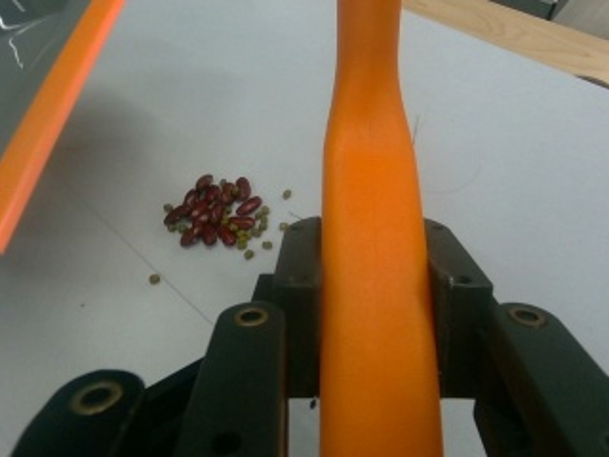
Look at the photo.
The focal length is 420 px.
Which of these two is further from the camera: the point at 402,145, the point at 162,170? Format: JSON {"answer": "point at 162,170"}
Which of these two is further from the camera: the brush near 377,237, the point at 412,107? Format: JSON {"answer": "point at 412,107"}
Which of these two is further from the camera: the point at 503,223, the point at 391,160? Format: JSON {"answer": "point at 503,223"}
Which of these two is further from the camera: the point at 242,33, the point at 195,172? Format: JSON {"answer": "point at 242,33"}
